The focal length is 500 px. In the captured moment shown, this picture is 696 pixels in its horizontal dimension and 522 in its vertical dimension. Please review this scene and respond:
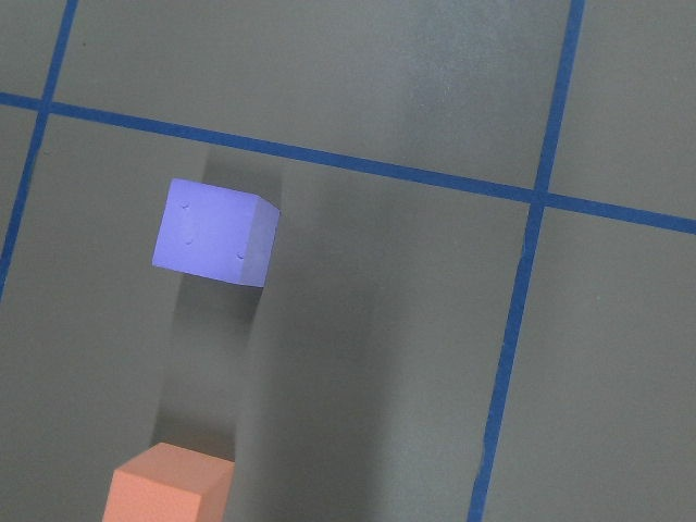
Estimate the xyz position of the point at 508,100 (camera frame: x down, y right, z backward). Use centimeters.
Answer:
(-11.9, 12.0, -37.6)

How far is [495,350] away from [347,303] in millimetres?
113

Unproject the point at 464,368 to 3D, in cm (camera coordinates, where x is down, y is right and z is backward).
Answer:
(7.9, 8.5, -36.5)

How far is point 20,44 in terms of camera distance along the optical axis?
42.2cm

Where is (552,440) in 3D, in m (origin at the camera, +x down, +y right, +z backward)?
(0.129, 0.145, -0.355)

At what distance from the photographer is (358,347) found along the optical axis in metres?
0.374

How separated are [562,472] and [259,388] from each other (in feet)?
0.743

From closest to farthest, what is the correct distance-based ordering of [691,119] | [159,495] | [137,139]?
1. [159,495]
2. [691,119]
3. [137,139]

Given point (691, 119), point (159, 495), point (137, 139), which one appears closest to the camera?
point (159, 495)

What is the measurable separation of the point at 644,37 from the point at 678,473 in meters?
0.314

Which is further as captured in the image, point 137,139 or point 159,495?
point 137,139

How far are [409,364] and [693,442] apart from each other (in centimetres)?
20.2

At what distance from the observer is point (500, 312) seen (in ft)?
1.200

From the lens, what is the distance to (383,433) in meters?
0.368

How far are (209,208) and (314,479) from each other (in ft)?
0.693

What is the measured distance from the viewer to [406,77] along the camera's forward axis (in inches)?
15.19

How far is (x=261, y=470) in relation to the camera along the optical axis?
37.5 centimetres

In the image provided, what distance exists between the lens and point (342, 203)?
15.11 inches

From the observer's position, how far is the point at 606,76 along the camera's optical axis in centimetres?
37.0

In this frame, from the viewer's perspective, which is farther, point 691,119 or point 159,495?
point 691,119

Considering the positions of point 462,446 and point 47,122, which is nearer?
point 462,446

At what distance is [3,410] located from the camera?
399 millimetres

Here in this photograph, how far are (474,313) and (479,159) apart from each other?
0.378 ft
